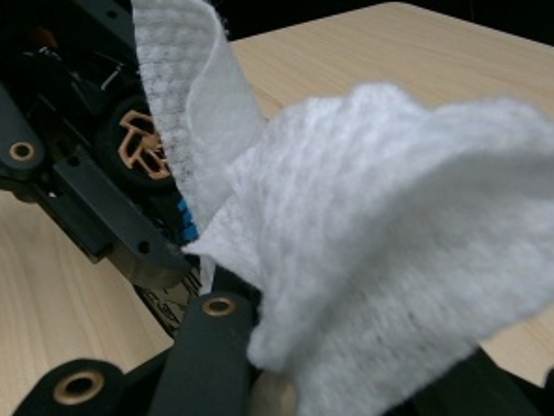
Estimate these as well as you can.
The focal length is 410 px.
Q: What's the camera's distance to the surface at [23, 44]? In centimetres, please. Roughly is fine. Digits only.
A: 13
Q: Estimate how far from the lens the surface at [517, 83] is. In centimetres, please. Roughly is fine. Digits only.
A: 39
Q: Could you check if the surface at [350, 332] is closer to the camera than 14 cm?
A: yes
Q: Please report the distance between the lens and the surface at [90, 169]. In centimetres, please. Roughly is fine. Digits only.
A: 10
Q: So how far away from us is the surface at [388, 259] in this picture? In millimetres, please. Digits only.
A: 62
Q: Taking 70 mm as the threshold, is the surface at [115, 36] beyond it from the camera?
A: yes
